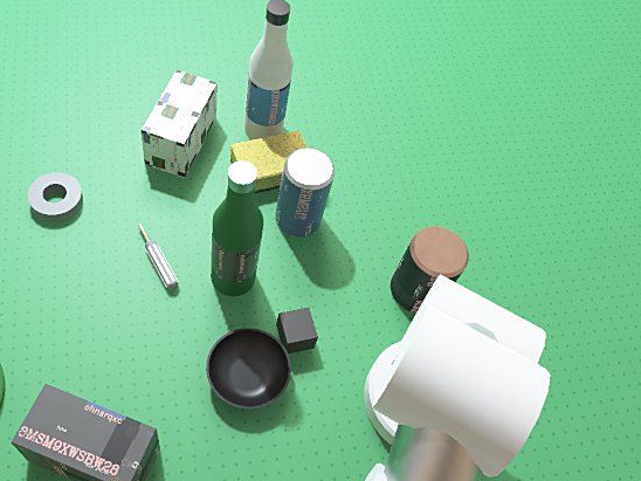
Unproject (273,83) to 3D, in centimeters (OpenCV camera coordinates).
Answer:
(-6.5, -21.3, 91.7)

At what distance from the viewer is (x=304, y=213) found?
0.892m

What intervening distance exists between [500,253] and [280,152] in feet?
1.139

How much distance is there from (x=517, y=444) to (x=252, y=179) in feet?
1.168

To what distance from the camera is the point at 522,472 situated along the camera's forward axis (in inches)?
32.40

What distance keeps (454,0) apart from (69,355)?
0.925m

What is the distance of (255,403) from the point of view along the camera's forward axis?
799 mm

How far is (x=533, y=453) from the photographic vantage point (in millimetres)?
838

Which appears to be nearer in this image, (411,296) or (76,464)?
(76,464)

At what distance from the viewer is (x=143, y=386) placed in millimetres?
802

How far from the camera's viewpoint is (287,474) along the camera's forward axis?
30.57 inches

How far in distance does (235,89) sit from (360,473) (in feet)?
2.012

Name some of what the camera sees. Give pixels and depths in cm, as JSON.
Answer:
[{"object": "box", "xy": [179, 123], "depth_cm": 92.1}, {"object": "screwdriver", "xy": [159, 261], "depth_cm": 87.5}, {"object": "can", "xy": [304, 192], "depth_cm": 85.2}]

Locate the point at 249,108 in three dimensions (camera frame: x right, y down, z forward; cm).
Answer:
(-10.3, -19.2, 97.6)

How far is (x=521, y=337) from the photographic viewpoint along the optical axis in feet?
2.158

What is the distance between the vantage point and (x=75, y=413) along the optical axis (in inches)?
27.34
